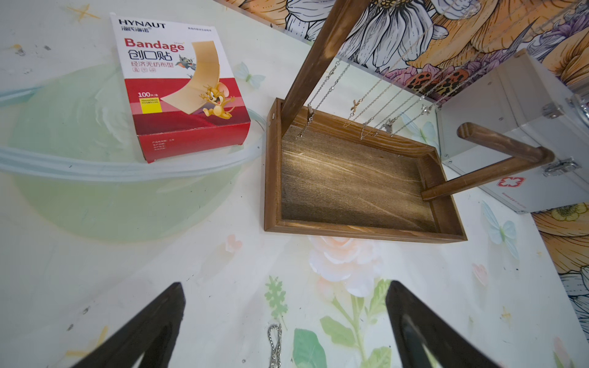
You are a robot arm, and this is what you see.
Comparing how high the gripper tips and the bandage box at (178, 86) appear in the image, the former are lower.
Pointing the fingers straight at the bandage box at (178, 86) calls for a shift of 10.7 cm to the left and 7.2 cm up.
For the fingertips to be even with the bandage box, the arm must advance 15.6 cm.
